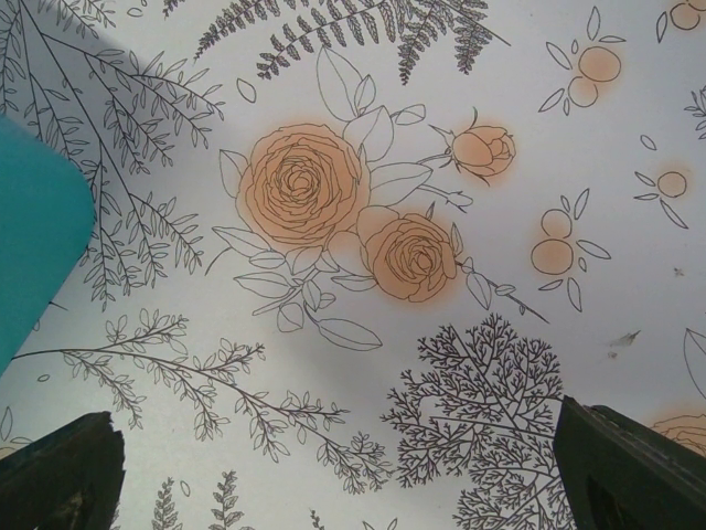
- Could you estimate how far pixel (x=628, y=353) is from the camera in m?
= 0.144
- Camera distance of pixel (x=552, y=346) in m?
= 0.145
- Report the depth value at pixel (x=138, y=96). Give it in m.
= 0.152
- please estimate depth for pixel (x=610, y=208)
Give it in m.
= 0.147
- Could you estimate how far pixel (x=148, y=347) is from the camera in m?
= 0.148
